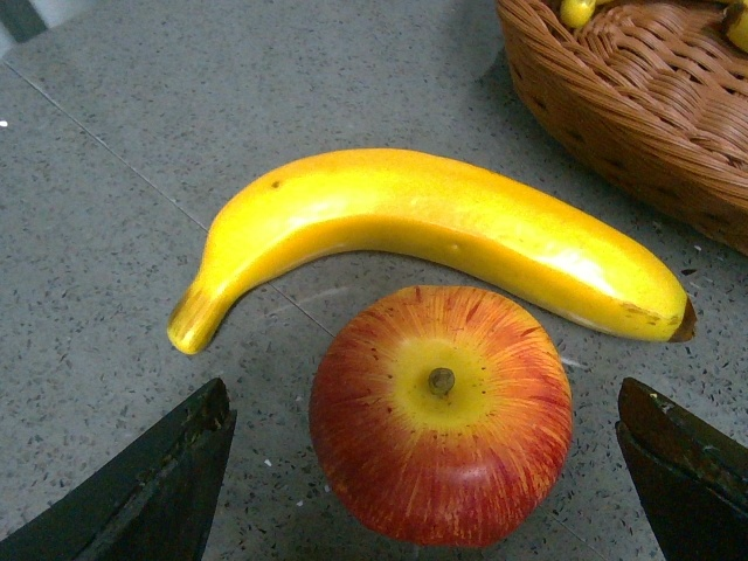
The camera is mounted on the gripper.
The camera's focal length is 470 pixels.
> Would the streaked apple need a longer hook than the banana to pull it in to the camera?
no
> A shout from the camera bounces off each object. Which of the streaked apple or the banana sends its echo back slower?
the banana
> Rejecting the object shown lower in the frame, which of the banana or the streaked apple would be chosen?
the banana
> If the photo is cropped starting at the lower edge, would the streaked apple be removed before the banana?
yes
